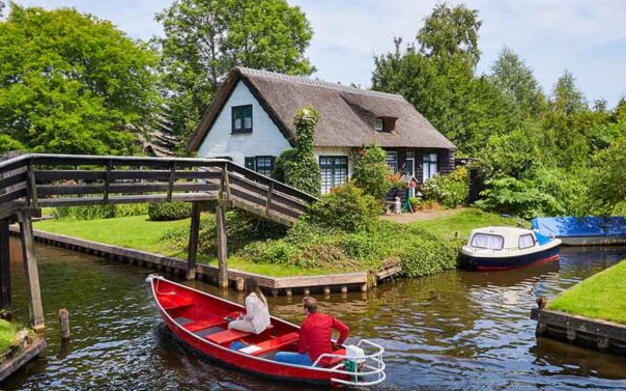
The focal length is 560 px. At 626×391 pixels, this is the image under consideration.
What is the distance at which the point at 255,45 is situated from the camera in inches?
2004

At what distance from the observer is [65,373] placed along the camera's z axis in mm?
11297

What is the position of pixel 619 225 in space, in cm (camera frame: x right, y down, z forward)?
(1485, 145, 2812)

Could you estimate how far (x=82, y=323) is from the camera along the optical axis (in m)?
15.0

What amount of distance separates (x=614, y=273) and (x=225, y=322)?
11143 mm

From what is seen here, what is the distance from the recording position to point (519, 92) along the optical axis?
2809 inches

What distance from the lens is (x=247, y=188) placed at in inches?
805

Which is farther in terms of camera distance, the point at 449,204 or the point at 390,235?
the point at 449,204

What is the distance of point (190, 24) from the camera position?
51.4 m

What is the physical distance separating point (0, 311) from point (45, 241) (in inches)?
684

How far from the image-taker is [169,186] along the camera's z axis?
17629 mm

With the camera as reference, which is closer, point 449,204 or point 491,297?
point 491,297

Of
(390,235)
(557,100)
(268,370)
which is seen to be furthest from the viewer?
(557,100)

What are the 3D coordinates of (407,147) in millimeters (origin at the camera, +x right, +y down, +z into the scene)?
(5807, -2949, 34726)

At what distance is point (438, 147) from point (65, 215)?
24.8 metres

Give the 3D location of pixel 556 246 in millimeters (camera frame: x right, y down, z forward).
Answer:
(10028, 2094, 23775)

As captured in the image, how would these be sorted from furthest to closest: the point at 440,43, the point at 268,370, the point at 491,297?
the point at 440,43, the point at 491,297, the point at 268,370

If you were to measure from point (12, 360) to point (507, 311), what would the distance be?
12873 mm

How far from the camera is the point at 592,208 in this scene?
2988 cm

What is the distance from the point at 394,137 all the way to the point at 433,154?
498 centimetres

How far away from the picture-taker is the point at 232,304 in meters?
14.2

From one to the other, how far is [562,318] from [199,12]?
149 ft

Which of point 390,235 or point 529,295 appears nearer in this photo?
point 529,295
